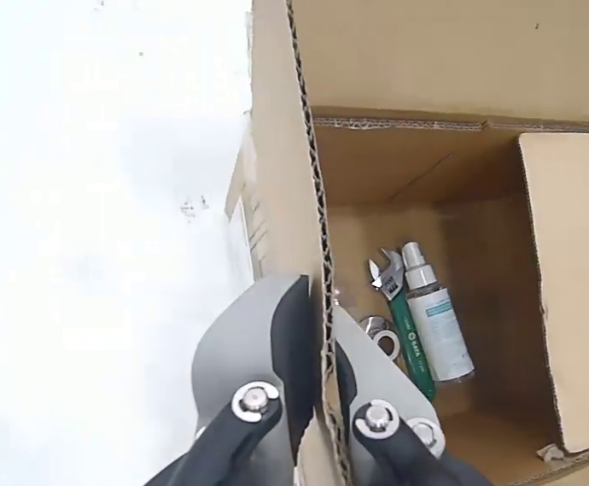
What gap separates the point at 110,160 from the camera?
1.143ft

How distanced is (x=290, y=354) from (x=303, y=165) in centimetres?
5.6

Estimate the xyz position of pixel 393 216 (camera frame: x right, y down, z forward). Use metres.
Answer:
(0.085, -0.023, 0.356)

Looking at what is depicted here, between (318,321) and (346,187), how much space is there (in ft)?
0.67

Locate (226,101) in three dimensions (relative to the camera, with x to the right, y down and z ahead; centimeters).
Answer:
(-5.9, -12.3, 38.7)

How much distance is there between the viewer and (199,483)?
0.220 ft

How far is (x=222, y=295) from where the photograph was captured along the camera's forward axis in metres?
0.34

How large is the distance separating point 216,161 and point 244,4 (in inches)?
6.18

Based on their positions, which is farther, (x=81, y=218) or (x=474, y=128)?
(x=81, y=218)

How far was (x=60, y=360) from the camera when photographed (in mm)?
302

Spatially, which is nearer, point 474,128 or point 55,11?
point 474,128

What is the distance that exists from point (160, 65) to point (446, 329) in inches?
12.81

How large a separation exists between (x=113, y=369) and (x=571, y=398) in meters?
0.32

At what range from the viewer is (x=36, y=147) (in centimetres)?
33.5

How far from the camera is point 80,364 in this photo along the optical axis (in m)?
0.30

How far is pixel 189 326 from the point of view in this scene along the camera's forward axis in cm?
33.1

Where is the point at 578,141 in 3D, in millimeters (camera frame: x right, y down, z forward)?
(179, -65, 255)

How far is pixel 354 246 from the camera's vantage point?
1.122 feet

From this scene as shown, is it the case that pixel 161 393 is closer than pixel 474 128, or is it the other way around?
pixel 474 128

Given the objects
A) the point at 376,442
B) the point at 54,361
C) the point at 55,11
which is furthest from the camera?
the point at 55,11

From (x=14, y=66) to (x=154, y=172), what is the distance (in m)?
0.13

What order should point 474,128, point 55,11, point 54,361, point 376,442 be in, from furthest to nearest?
point 55,11 → point 54,361 → point 474,128 → point 376,442

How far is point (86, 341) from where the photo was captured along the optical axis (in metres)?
0.31
